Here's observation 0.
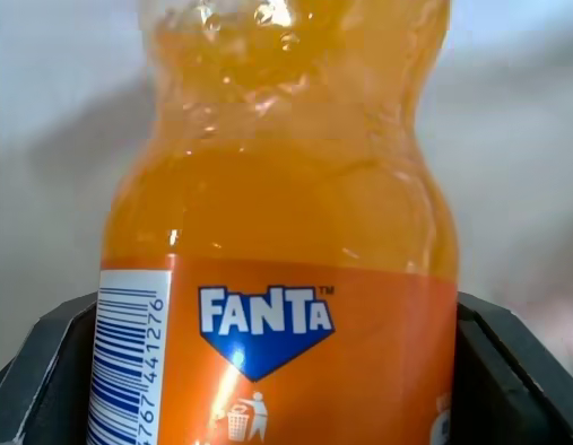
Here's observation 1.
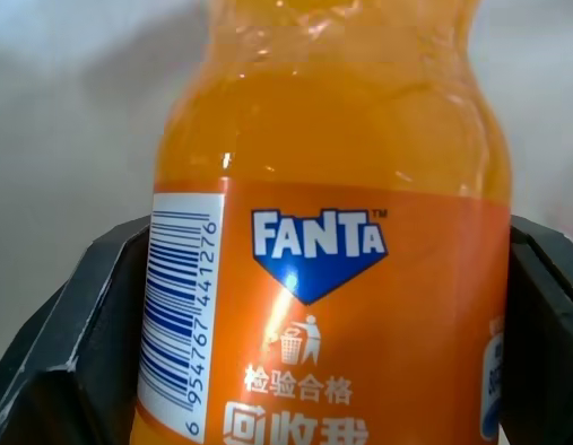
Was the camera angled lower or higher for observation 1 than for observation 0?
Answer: lower
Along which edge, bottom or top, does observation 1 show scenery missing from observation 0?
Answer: bottom
